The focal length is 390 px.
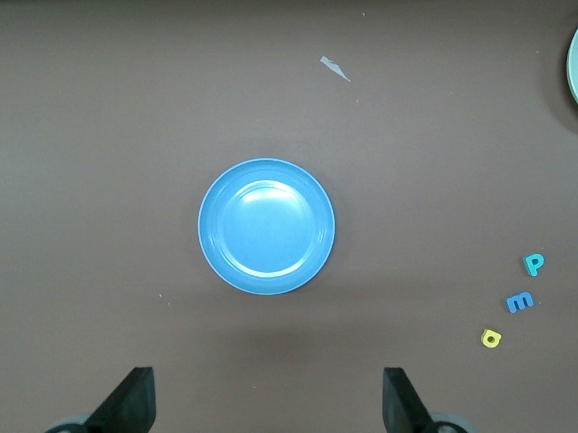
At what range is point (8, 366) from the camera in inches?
23.79

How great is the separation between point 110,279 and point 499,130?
62.6 cm

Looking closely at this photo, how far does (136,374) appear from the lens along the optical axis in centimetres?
13.9

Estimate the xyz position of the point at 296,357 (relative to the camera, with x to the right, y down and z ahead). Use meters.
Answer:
(0.011, 0.216, 0.587)

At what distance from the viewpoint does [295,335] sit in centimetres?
58.6

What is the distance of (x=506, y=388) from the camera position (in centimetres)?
57.6

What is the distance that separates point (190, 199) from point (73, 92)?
23.9cm

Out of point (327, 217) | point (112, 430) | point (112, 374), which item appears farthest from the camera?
point (112, 374)

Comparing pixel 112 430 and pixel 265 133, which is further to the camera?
pixel 265 133

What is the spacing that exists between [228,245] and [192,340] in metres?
0.160

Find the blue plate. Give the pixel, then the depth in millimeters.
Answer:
(268,226), 577 millimeters

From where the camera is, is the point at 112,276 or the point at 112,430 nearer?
the point at 112,430

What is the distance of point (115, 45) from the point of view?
0.585m

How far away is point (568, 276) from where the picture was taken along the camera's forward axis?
0.568m

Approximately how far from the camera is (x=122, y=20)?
0.583 metres

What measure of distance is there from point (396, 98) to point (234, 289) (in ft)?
1.223

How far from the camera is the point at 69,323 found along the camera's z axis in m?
0.599

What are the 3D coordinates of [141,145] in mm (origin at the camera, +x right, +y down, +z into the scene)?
(-222, -106, 587)
